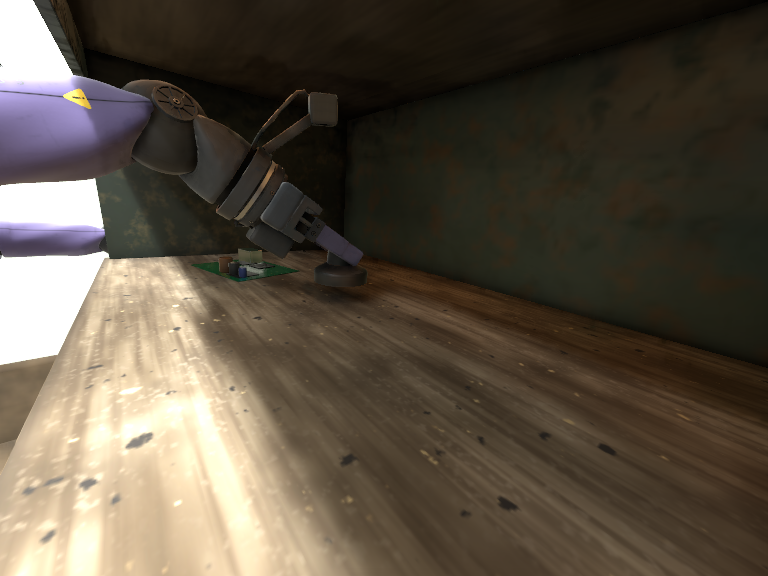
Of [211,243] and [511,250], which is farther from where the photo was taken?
[211,243]

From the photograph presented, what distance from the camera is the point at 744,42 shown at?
0.782 feet

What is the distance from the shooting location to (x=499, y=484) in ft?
0.410

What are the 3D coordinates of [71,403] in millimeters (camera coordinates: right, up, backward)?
(-160, -59, -153)

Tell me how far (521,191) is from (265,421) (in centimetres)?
38.3

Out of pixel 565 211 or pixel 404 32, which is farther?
pixel 565 211

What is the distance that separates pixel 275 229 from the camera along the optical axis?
27.6cm

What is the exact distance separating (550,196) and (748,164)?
0.151m

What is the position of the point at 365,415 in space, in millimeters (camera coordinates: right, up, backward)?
(-10, -68, -160)

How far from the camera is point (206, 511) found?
0.106 meters

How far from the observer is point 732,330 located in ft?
0.859

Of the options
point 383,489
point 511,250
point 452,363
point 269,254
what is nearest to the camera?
point 383,489

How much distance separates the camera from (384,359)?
0.219 meters

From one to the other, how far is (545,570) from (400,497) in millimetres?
50

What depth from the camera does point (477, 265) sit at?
1.466ft

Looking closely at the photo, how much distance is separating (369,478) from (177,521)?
0.068 metres

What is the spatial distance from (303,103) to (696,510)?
2.194ft

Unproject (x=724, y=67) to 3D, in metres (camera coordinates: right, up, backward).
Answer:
(0.281, 0.182, -0.248)

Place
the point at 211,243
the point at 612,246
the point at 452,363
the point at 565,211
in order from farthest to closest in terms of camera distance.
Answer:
the point at 211,243
the point at 565,211
the point at 612,246
the point at 452,363

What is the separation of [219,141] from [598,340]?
0.367m

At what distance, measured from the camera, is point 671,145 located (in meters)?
0.276

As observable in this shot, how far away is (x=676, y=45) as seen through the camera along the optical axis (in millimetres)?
267

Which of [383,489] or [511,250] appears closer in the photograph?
[383,489]
